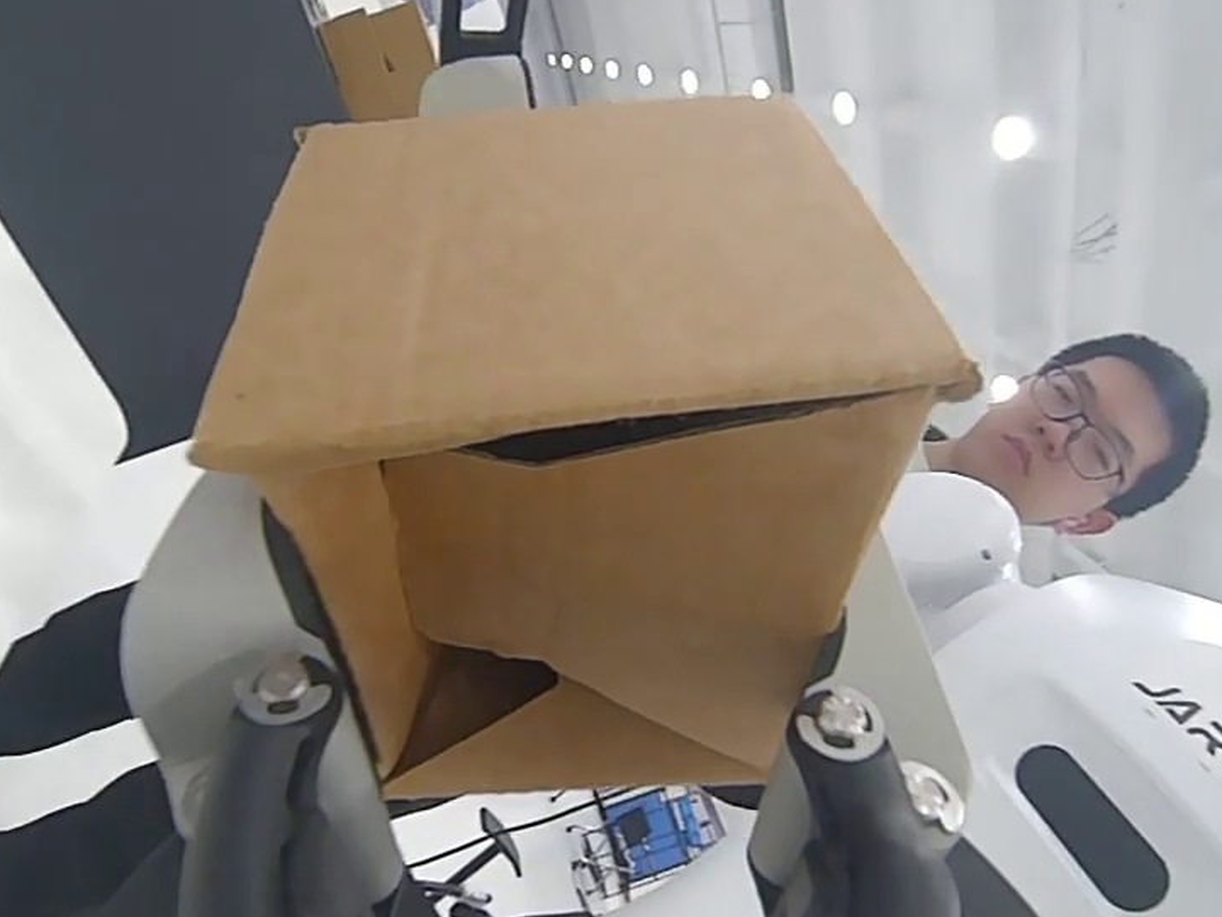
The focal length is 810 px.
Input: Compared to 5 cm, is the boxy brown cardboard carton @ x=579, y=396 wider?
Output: Yes
